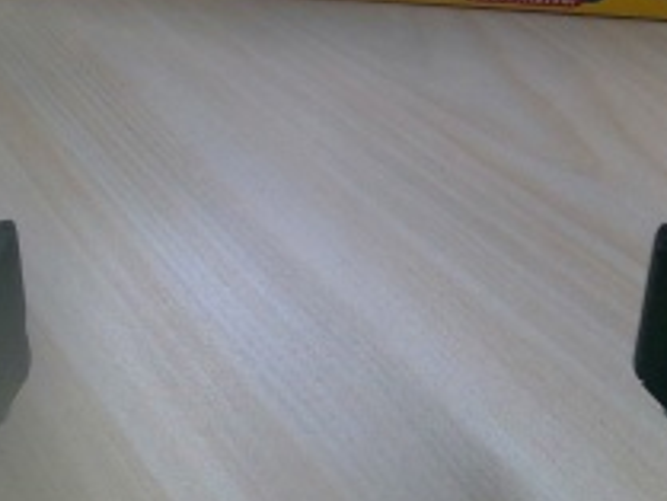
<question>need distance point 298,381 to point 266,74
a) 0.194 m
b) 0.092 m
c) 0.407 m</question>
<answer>b)</answer>
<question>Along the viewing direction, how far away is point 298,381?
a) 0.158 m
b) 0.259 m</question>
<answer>a)</answer>
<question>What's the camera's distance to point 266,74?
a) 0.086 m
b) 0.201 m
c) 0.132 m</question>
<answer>b)</answer>
